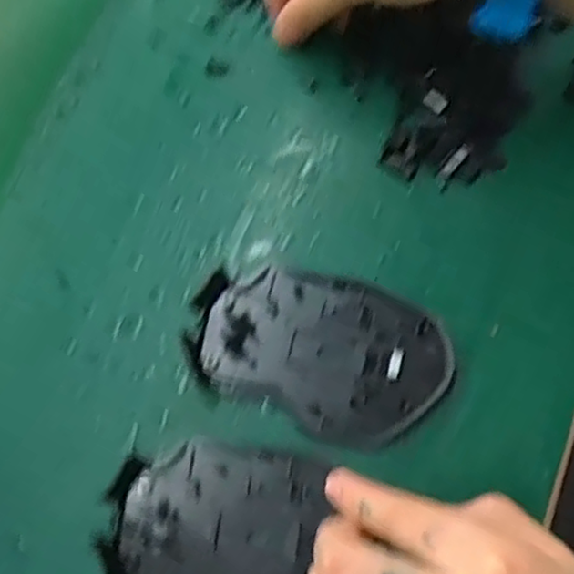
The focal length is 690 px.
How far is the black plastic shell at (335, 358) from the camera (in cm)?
31.1
